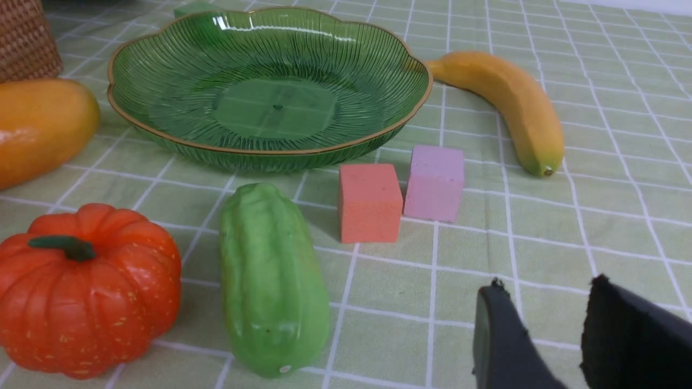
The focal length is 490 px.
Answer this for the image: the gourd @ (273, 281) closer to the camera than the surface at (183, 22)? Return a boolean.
True
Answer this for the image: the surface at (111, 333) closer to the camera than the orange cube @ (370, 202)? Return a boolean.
True
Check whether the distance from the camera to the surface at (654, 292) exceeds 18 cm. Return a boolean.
True
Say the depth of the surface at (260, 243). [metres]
0.238
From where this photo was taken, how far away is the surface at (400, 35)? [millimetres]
562
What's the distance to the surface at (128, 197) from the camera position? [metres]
0.327
